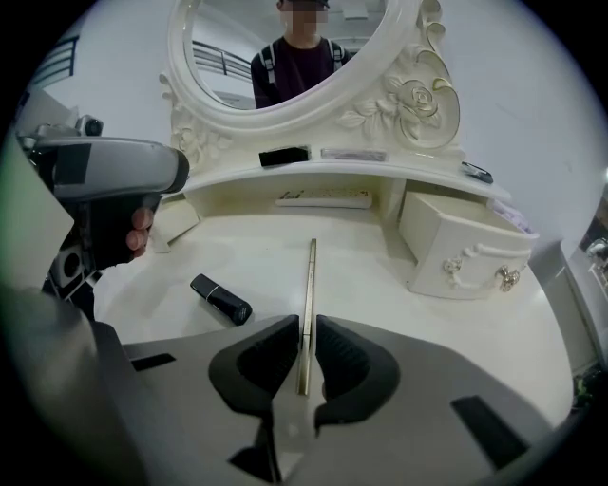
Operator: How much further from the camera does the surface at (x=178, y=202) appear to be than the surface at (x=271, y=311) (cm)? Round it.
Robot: ~13 centimetres
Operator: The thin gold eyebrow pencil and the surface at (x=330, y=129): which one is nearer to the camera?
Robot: the thin gold eyebrow pencil
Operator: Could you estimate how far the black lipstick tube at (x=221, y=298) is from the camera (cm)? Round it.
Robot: ~12 centimetres
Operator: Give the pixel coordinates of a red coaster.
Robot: not in view
